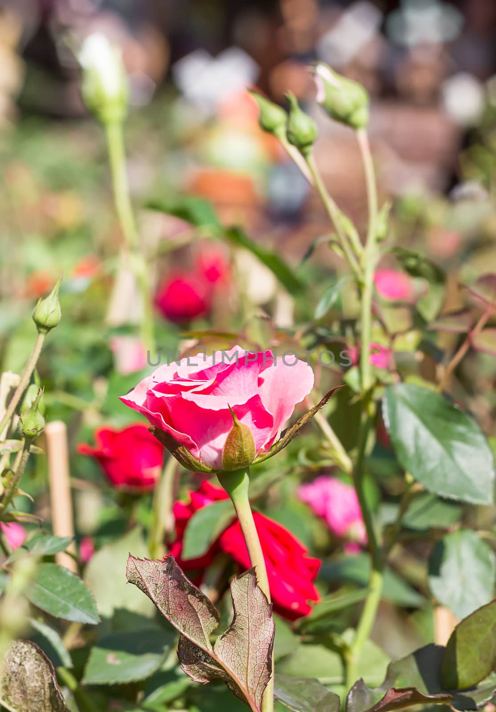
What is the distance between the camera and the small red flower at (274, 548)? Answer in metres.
0.510 metres
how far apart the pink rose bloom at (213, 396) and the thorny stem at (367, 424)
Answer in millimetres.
130 millimetres
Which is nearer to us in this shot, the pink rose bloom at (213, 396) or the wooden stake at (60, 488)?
the pink rose bloom
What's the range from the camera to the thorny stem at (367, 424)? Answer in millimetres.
531 millimetres
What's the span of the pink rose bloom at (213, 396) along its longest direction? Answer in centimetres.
7.6 centimetres
